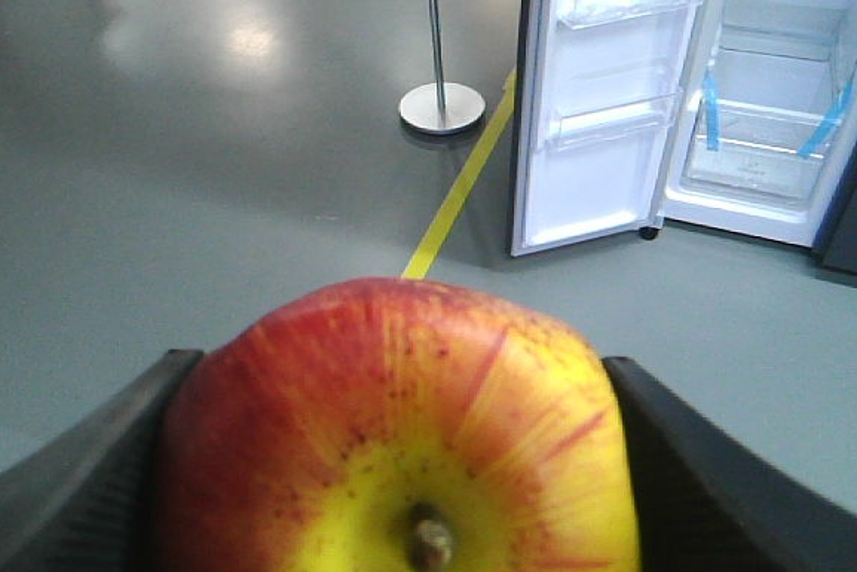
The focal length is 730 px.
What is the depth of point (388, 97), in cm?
245.0
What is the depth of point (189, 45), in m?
2.825
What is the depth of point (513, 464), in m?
0.089
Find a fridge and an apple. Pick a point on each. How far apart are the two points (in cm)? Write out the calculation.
Fridge: pixel (700, 39), depth ≈ 149.2 cm
Apple: pixel (400, 440), depth ≈ 8.9 cm
Difference in the image plane ≈ 72.2 cm
Depth difference = 149.2 - 8.9 = 140.3 cm
Straight-line distance = sqrt(difference in the image plane^2 + depth difference^2) = sqrt(72.2^2 + 140.3^2) = 157.8 cm
